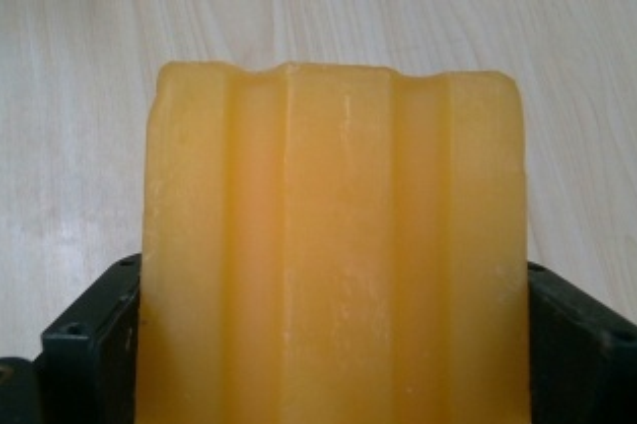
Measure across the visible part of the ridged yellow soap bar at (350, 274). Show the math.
Real span ~ 6.6 cm
Endpoints: (140, 274), (526, 274)
Apparent span = 526 - 140 = 386 px
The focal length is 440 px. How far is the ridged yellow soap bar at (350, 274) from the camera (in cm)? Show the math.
Distance from the camera = focal length * real span / apparent span = 440 * 6.6 / 386 = 7.5 cm
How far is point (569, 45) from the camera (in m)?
0.249
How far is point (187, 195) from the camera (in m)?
0.075
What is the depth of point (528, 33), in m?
0.248
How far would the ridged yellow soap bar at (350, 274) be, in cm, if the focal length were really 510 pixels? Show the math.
Distance from the camera = focal length * real span / apparent span = 510 * 6.6 / 386 = 8.7 cm
